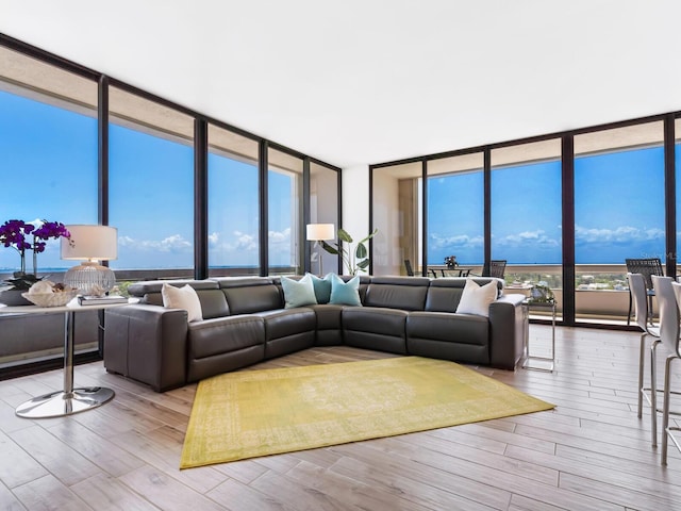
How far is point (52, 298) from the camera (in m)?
2.226
